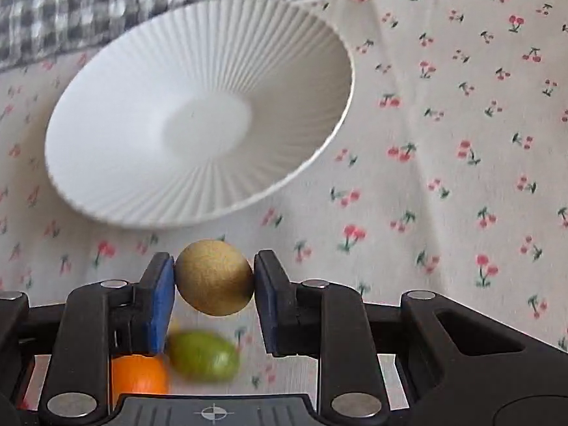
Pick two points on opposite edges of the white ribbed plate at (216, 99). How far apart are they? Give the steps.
Real size ≈ 20.8 cm
Opposite edges: (50, 177), (345, 48)
Apparent size = √((345 − 50)² + (177 − 48)²) = 322 px
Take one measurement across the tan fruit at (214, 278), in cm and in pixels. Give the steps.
Real size ≈ 2.1 cm
Opposite edges: (214, 240), (214, 315)
Apparent size = 315 − 240 = 75 px
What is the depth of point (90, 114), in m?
0.350
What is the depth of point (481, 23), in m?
0.324
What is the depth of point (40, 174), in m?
0.367
